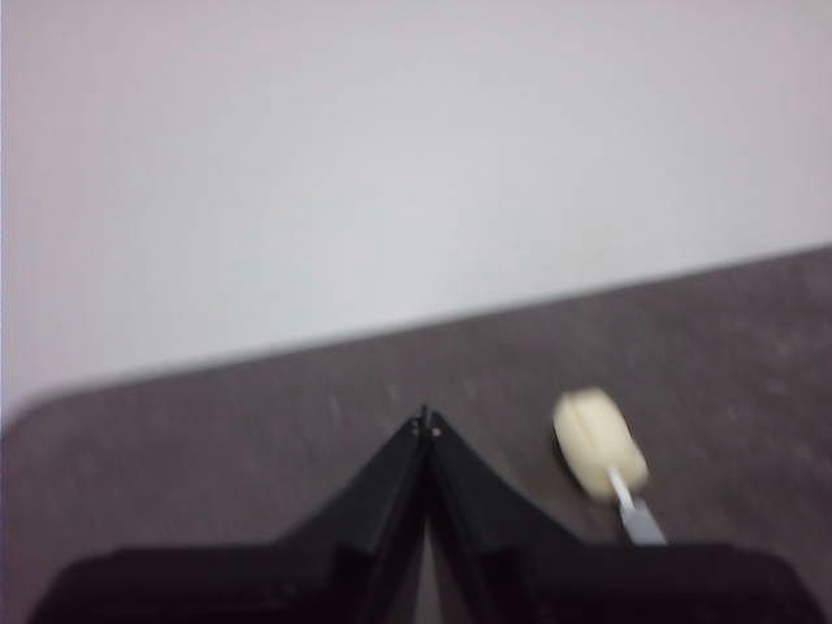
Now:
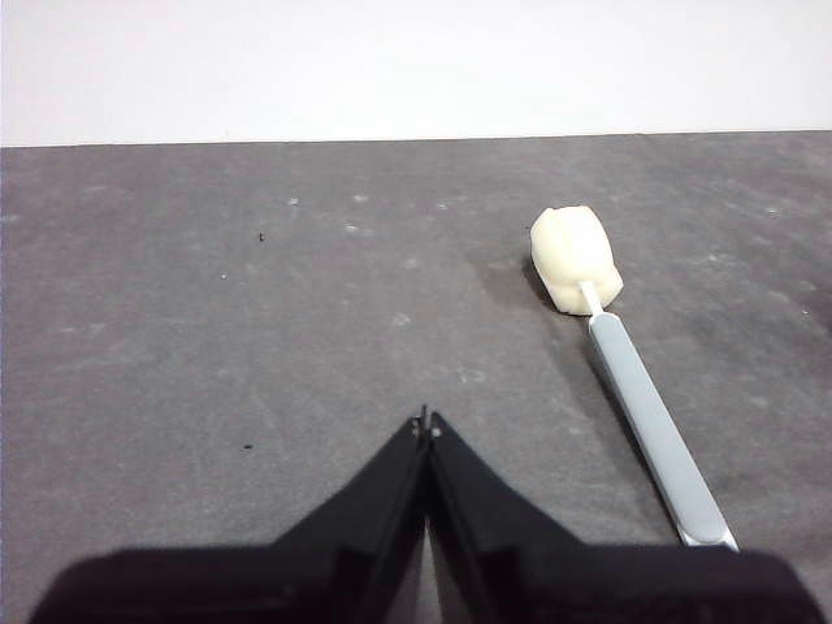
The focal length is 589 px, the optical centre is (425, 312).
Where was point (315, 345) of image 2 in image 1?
hidden
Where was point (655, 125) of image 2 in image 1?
[658, 273]
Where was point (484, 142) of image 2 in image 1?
[501, 315]
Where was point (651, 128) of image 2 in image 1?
[655, 276]
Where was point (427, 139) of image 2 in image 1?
[449, 320]
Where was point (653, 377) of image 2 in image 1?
hidden
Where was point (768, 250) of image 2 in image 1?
[785, 397]
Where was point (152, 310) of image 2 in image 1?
hidden
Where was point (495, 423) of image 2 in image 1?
out of view
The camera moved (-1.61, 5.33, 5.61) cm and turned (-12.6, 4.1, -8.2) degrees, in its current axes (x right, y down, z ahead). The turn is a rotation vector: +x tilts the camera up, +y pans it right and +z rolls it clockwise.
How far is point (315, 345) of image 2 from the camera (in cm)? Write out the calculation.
In image 1: hidden, so can't triangulate
Depth by eye: about 36.7 cm
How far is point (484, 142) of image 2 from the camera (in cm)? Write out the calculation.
In image 1: (501, 315)
Lens distortion: small
With the camera's turn undone = (501, 315) rotated by (12.6, -4.1, 8.2) degrees = (468, 192)
Parallax in y = 192 - 142 = 50 px
Pixels from centre = 192 - 312 = -120 px
Depth = (focal length * move down - pixels from centre * move ahead) / parallax = (589 * 5.33 - (-120) * 5.61) / 50 = (3139.37 - (-673.2)) / 50 = 3812.57 / 50 = 76.3 cm
